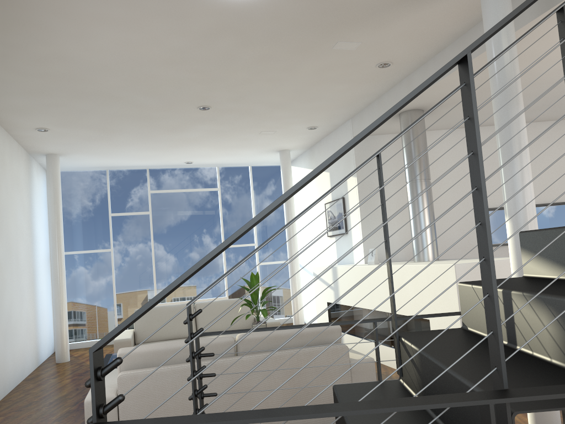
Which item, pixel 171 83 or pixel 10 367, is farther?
pixel 10 367

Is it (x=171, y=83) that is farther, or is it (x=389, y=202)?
(x=389, y=202)

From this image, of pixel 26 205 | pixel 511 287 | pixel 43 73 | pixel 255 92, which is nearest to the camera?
pixel 511 287

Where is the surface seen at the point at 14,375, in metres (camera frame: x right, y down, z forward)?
(-2.45, 1.37, 4.46)

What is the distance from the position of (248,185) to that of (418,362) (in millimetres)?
6082

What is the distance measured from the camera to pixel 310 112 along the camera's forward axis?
490 centimetres

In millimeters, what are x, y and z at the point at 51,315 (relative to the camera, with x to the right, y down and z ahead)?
(-2989, 1171, 6317)

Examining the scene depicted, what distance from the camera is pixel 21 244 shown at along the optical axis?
5.04 metres

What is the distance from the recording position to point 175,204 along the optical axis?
23.3 feet

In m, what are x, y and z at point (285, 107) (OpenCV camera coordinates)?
(0.03, -1.12, 4.69)

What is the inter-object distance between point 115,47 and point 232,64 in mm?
822

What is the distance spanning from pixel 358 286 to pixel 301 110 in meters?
1.80

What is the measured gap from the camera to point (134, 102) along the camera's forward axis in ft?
13.8

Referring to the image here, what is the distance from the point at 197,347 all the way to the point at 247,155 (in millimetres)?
5002

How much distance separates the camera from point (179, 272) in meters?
7.02

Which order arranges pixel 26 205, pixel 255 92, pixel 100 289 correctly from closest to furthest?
pixel 255 92
pixel 26 205
pixel 100 289

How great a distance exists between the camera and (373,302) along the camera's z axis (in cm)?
429

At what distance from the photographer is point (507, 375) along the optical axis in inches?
43.6

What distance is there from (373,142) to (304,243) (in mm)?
2209

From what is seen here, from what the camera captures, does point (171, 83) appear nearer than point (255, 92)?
Yes

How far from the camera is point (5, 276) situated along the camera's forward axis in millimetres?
4391

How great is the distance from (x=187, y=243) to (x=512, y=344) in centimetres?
605

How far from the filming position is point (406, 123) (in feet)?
14.4
